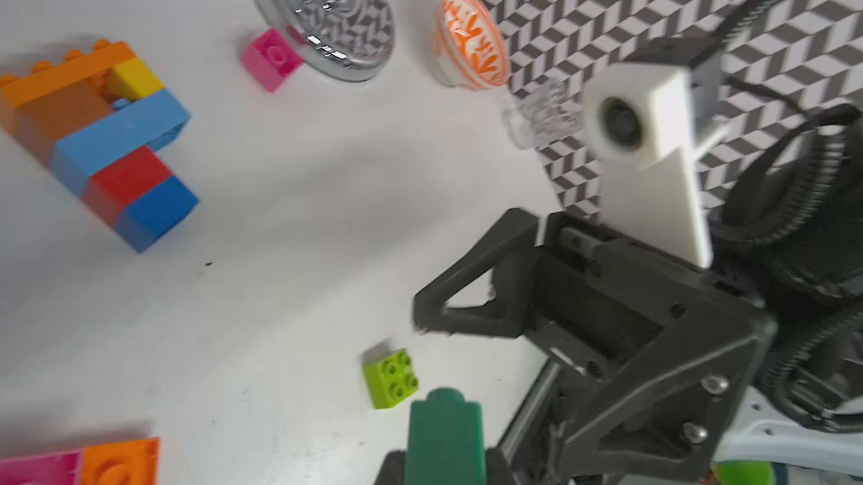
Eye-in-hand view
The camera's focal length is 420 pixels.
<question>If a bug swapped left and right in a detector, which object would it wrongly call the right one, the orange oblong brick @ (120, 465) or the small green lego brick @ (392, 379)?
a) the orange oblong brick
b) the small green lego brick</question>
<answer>a</answer>
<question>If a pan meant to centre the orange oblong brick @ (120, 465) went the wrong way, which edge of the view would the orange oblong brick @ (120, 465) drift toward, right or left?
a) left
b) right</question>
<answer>a</answer>
